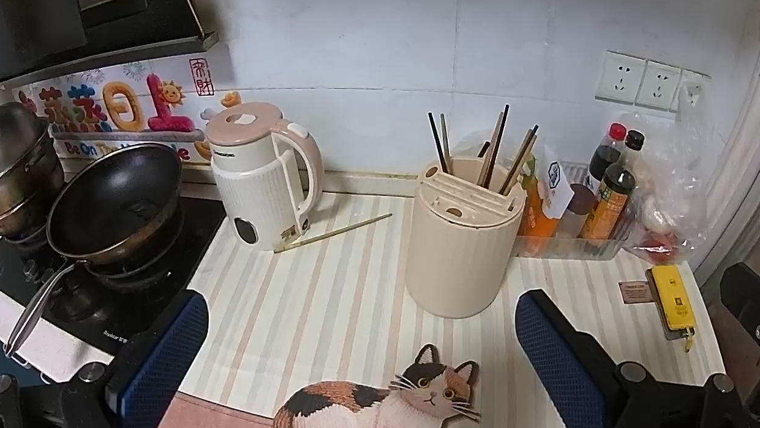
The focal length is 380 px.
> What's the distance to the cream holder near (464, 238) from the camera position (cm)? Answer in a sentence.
The cream holder near (464, 238) sits 42.9 centimeters from the camera.
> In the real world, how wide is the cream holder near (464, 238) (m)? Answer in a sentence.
The cream holder near (464, 238) has a width of 0.140 meters.
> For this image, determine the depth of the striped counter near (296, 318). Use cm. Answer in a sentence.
Looking through the camera, the striped counter near (296, 318) is about 55.7 centimeters away.
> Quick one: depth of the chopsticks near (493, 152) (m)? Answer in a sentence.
From the viewpoint of this photo, the chopsticks near (493, 152) is 0.498 meters away.
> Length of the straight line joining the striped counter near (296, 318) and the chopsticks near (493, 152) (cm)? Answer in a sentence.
The distance separating the striped counter near (296, 318) and the chopsticks near (493, 152) is roughly 38.8 centimeters.
